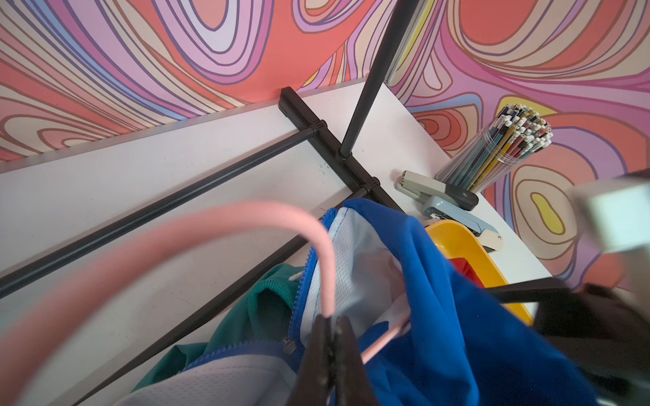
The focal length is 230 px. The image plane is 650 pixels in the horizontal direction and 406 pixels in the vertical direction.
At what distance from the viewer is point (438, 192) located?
440 millimetres

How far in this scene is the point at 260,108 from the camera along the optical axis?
49.6 centimetres

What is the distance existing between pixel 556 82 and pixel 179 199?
2.140ft

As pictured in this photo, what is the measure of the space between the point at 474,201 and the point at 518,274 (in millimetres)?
166

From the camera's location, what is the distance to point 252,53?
1.446 feet

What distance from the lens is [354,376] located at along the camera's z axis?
0.211 ft

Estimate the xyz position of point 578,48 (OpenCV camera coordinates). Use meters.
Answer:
(0.408, -0.234, 0.360)

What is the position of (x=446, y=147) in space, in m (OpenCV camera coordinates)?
(0.329, -0.141, 0.613)

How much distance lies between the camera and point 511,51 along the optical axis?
429mm

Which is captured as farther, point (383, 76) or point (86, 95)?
point (86, 95)

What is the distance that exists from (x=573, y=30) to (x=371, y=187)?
1.295 feet

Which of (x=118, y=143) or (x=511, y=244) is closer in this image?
(x=118, y=143)

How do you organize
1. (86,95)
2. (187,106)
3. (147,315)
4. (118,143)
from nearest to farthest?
(147,315)
(86,95)
(118,143)
(187,106)

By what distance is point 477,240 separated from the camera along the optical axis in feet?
1.277

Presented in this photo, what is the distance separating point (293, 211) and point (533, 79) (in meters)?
0.567

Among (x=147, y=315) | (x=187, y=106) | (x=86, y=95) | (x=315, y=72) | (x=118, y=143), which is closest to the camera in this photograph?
(x=147, y=315)

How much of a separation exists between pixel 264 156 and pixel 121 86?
24.3cm

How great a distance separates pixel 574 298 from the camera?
0.523ft

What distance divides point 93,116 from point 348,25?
1.670 ft

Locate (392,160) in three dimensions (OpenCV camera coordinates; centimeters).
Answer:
(15.1, -9.0, 51.0)

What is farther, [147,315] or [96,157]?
[96,157]

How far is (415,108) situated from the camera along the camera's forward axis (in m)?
0.652

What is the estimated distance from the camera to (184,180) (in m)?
0.387
